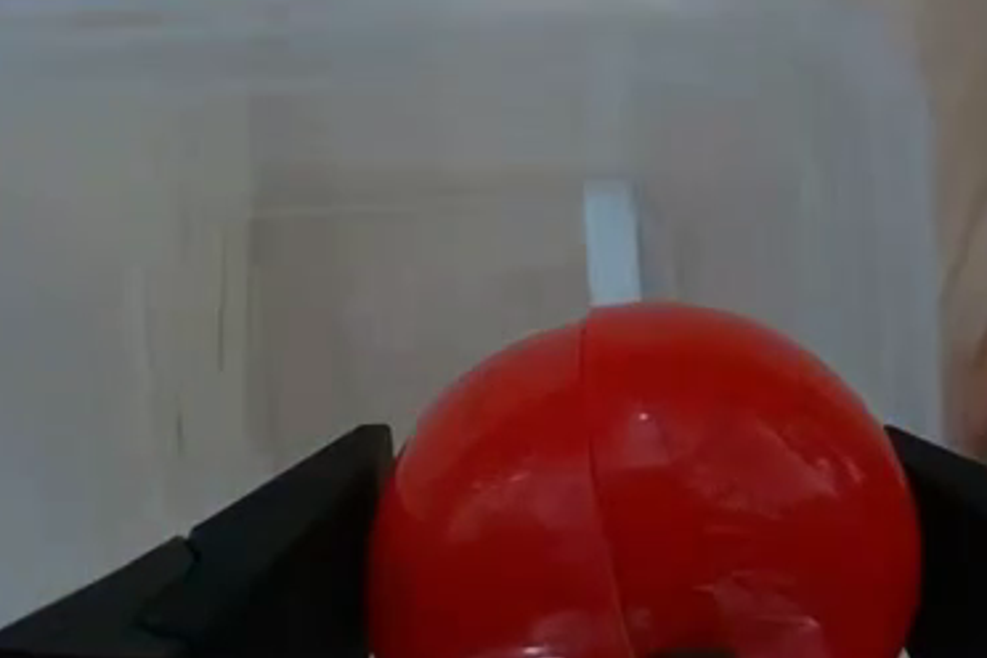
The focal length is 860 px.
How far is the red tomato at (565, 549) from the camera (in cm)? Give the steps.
Physical size ≈ 5.4 cm
Edge pixels: (370, 549), (919, 549)
Apparent size = 919 - 370 = 549 px
Depth = focal length × physical size / apparent size = 860 × 5.4 / 549 = 8.5 cm
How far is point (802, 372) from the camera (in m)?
0.086
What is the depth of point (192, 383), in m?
0.218
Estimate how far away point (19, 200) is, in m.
0.216
